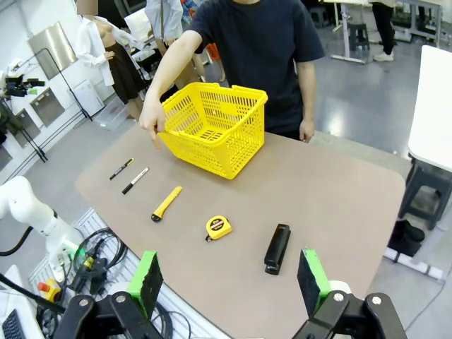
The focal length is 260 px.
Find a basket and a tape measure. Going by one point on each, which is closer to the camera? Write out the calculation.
Basket: pixel (214, 126), depth ≈ 98.5 cm
Tape measure: pixel (219, 227), depth ≈ 66.5 cm
Compare the depths: 66.5 < 98.5
Closer to the camera: tape measure
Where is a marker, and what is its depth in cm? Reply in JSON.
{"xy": [126, 190], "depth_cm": 89.3}
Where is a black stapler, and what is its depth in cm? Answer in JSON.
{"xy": [278, 245], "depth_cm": 56.1}
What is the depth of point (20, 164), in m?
3.106
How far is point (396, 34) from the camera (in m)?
3.184
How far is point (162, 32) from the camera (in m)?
1.876
